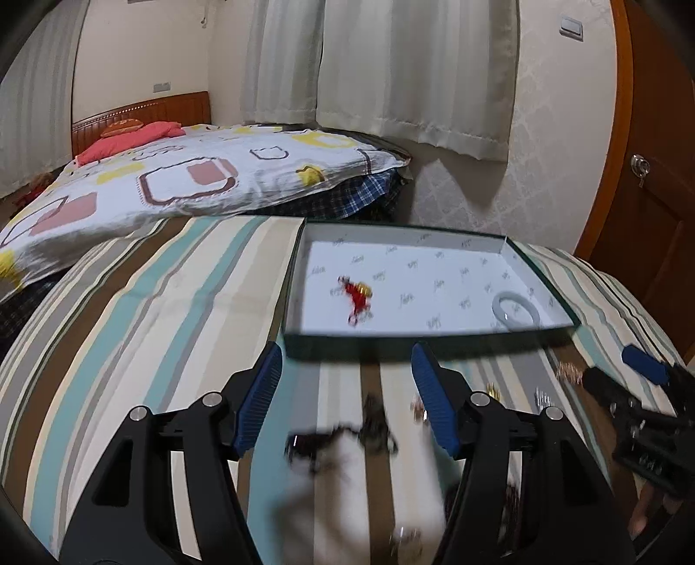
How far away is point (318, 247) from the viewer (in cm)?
36.4

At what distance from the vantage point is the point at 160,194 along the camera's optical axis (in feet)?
1.544

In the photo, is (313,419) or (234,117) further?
(234,117)

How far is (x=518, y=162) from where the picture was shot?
2.257 ft

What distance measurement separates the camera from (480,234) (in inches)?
15.16

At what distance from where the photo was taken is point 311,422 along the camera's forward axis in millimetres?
168

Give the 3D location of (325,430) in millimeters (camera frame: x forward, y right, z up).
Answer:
(164, -15, -103)

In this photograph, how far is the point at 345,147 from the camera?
2.809ft

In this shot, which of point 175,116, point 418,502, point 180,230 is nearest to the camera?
point 418,502

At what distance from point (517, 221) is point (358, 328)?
2.712ft

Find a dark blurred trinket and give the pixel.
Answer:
(369, 430)

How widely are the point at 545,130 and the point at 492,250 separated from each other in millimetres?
603

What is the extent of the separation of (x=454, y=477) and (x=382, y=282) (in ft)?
0.731

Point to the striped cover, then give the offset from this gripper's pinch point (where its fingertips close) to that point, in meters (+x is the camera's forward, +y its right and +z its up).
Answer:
[174, 312], offset (0.103, -0.178, 0.001)

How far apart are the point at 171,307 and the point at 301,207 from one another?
0.573 meters

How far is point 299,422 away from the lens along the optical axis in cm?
16.7

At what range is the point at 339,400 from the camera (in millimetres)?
185

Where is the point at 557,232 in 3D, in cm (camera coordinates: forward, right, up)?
(68.5, 70.9, 16.0)

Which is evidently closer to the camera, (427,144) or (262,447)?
(262,447)
